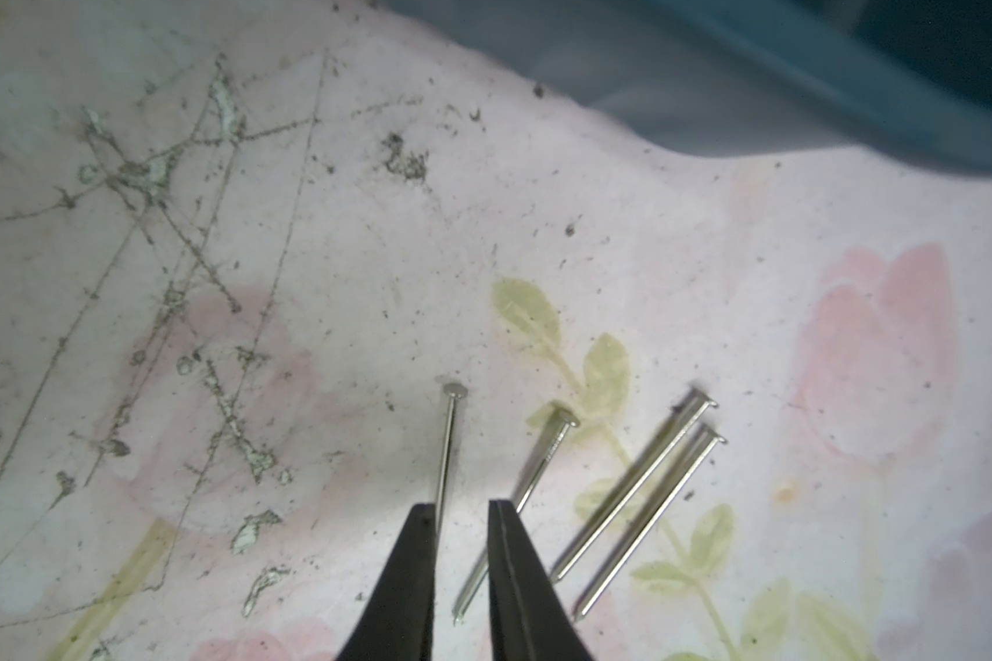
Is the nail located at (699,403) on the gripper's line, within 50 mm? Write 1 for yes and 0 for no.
0

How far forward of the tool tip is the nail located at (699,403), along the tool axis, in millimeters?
Along the tool axis, the nail located at (699,403) sits beyond the tool tip by 29 mm.

